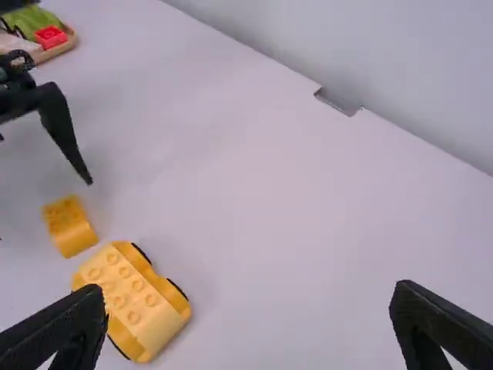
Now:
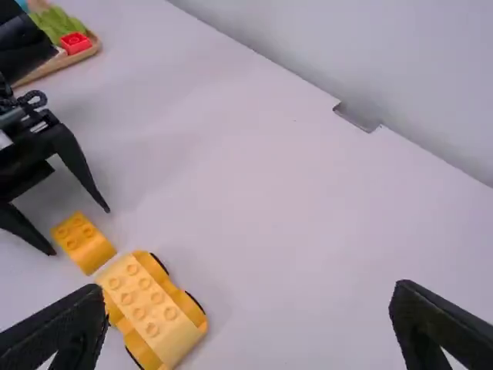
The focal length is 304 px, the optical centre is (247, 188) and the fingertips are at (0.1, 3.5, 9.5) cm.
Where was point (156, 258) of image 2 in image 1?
[138, 248]
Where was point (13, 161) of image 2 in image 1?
out of view
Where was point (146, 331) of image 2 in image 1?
[127, 319]
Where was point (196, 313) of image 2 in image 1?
[178, 300]
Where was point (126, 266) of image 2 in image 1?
[106, 256]
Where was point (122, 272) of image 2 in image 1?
[102, 262]
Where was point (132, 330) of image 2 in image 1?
[113, 317]
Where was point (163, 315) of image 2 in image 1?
[145, 302]
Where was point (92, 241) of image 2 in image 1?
[77, 227]
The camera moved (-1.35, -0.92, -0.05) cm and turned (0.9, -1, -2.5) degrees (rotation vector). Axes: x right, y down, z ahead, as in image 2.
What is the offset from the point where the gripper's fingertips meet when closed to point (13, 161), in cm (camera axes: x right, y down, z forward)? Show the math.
In image 1: out of view, so can't triangulate
Depth ≈ 24.5 cm
Right of the camera ≈ -19.2 cm
Down from the camera ≈ -2.2 cm
Offset = (right, down, depth) - fingertips = (-19.2, -2.2, 24.5) - (0.1, 3.5, 9.5) = (-19.3, -5.7, 15.0) cm
Between the fingers? no
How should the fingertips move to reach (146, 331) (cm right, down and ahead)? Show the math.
In image 1: (127, 319)
Lens distortion: small
With the camera's turn undone = (127, 319) rotated by (-0.9, 1, 2.5) degrees = (127, 319)
Shift in x = 127 - 146 = -19 px
Pixels from centre = 127 - 247 = -120 px
Depth = (focal length * move right - pixels from centre * move ahead) / shift = (304 * (-1.35) - (-120) * (-0.05)) / (-19) = (-410.4 - 6) / (-19) = -416.4 / (-19) = 21.9 cm
Right of the camera ≈ -7.4 cm
Down from the camera ≈ 10.5 cm
Offset = (right, down, depth) - fingertips = (-7.4, 10.5, 21.9) - (0.1, 3.5, 9.5) = (-7.5, 7.0, 12.4) cm
Between the fingers? no
